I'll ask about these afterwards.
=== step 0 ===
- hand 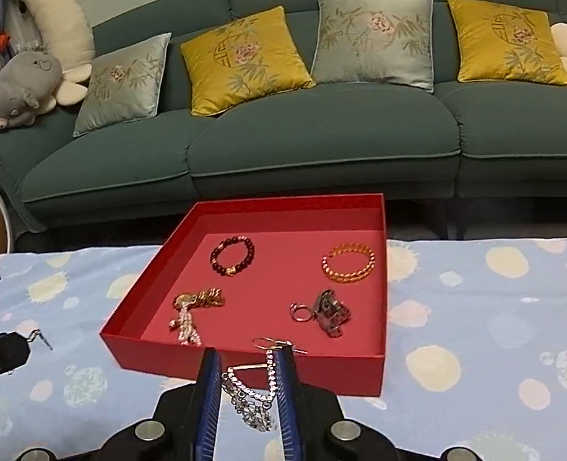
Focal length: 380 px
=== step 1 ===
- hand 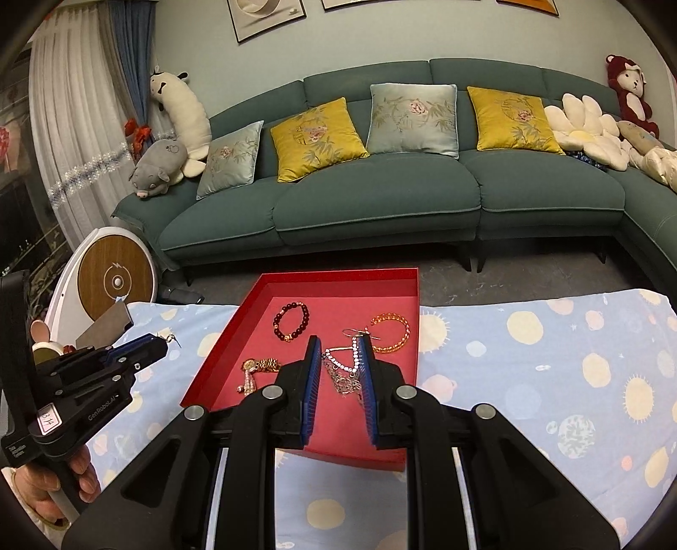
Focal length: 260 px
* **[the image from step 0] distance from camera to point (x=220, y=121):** 108.9cm.
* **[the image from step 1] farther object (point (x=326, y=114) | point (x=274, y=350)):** Point (x=326, y=114).
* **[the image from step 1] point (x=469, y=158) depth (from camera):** 85.7cm.
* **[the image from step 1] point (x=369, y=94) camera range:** 111.4cm.
